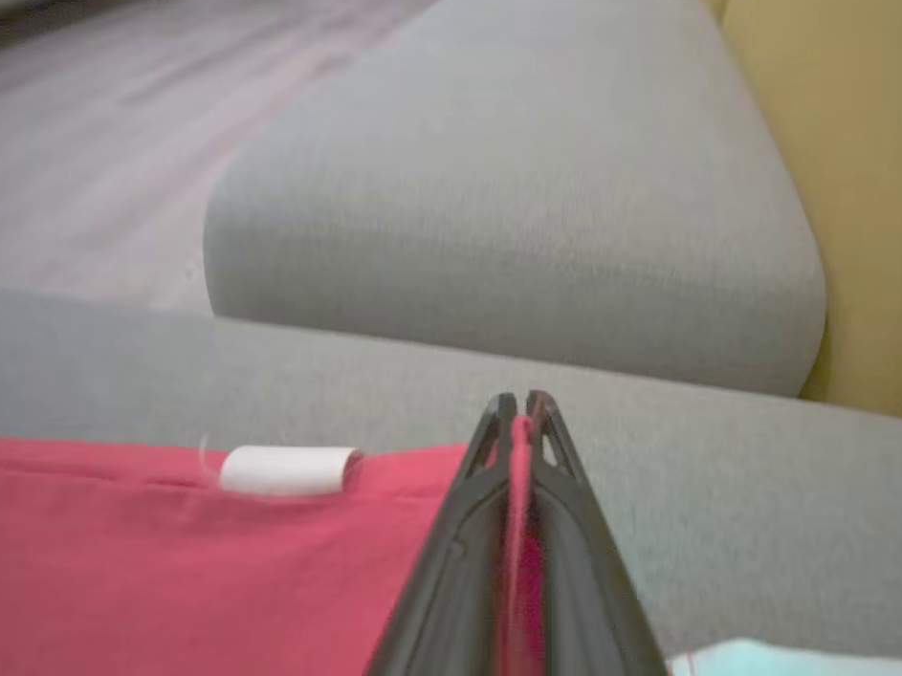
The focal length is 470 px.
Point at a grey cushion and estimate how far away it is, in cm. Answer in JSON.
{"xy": [517, 199], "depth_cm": 37.6}
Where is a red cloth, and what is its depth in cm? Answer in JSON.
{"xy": [96, 567], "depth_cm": 13.8}
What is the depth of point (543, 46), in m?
0.595
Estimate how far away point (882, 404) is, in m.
0.356
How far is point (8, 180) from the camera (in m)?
0.996
